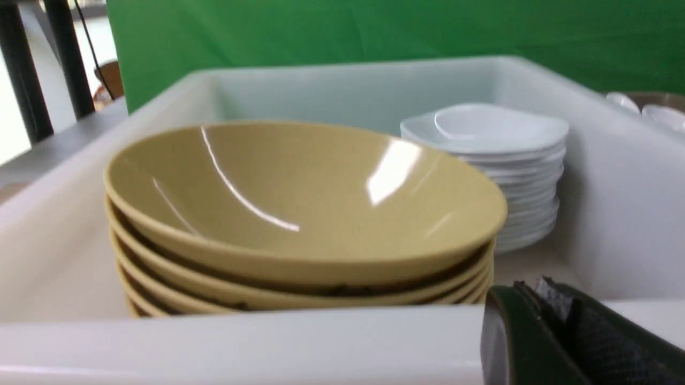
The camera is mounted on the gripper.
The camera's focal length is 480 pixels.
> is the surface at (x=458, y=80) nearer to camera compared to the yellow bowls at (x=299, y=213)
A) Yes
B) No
B
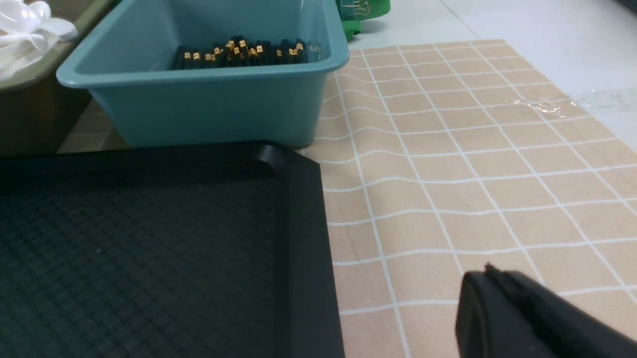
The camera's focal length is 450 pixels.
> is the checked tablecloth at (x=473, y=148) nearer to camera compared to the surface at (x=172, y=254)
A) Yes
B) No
B
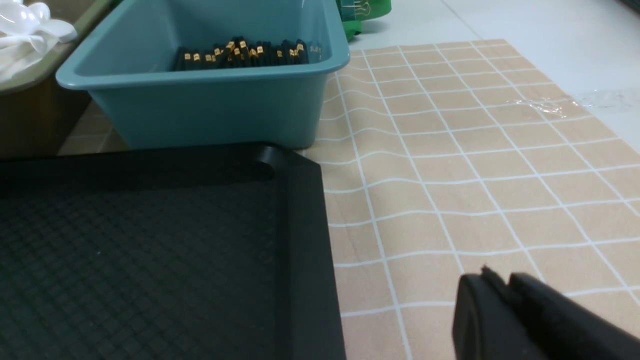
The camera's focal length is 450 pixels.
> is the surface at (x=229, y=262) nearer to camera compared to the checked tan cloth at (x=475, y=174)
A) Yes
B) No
A
